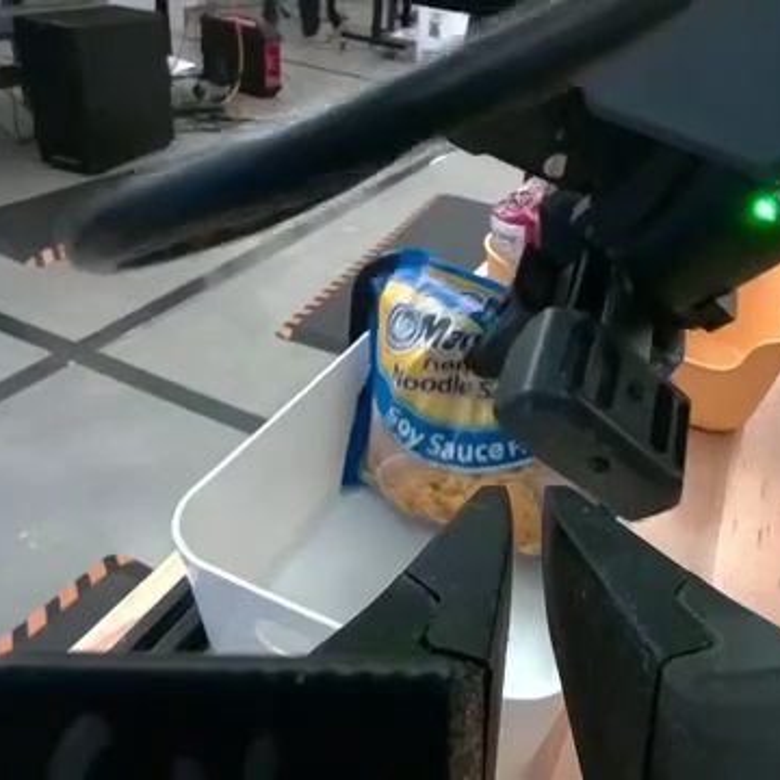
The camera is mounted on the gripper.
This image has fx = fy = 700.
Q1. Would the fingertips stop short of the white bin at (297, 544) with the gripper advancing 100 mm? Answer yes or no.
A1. Yes.

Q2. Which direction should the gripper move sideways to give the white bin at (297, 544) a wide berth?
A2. Right.

